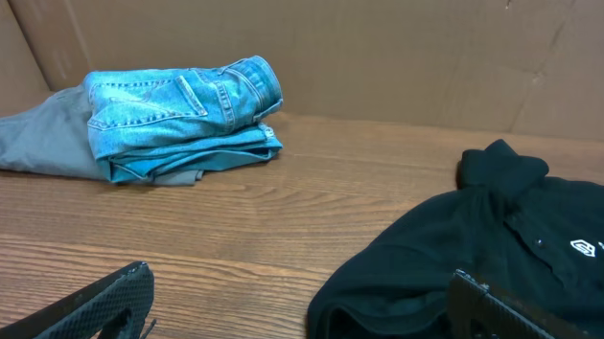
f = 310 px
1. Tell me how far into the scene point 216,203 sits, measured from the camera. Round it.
37 cm
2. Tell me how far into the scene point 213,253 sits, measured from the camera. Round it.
30 cm
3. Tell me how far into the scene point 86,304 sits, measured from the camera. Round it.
7 cm
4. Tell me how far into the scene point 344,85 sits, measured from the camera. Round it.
57 cm
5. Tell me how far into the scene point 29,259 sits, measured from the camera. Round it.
28 cm
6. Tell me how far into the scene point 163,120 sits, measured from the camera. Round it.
37 cm
